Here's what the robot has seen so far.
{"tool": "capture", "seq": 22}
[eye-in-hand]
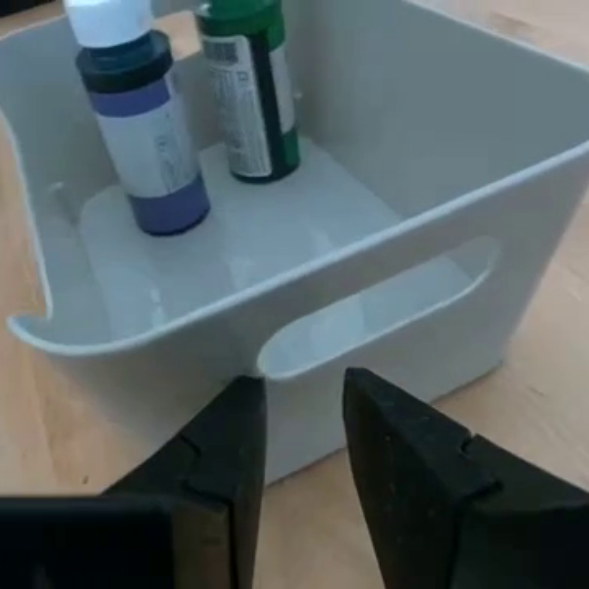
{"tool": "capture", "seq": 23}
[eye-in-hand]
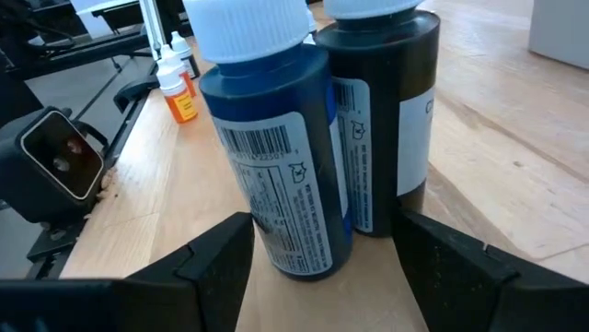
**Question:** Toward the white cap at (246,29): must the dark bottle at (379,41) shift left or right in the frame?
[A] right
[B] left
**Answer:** [B]

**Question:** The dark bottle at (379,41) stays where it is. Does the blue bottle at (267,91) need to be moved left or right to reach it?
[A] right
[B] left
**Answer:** [A]

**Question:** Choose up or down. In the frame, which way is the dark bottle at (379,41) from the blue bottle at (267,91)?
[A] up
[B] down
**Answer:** [A]

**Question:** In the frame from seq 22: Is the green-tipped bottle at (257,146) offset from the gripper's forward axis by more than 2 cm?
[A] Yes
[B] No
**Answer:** [A]

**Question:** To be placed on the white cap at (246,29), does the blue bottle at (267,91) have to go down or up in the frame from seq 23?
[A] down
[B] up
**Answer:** [B]

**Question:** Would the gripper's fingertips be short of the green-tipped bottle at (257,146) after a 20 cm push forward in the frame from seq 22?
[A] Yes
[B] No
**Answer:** [B]

